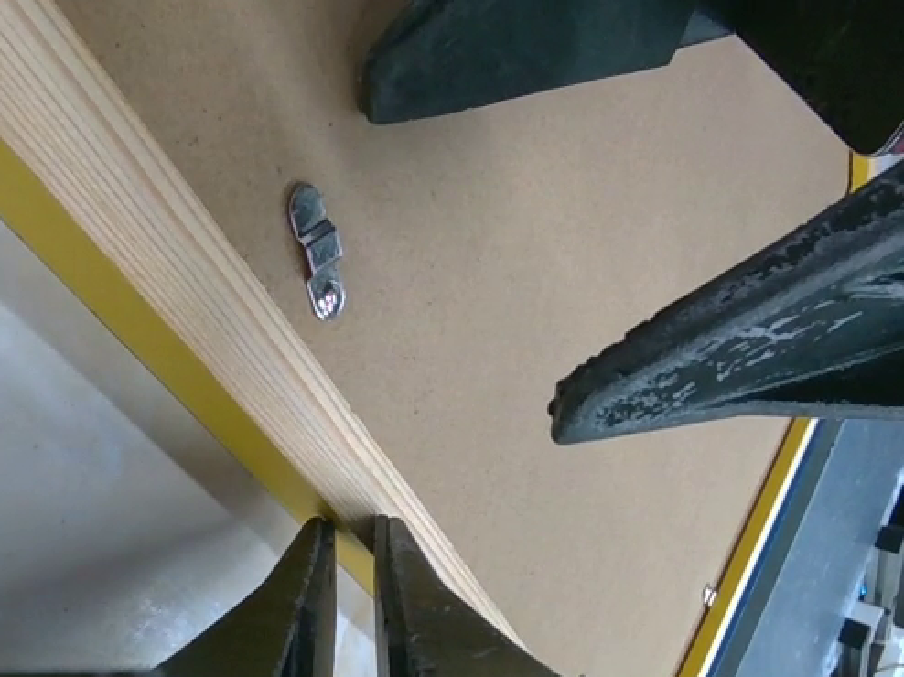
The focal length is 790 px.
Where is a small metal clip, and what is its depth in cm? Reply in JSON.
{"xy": [315, 233], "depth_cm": 13.6}
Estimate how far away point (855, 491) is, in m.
0.66
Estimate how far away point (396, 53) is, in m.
0.13
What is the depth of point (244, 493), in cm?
14.9
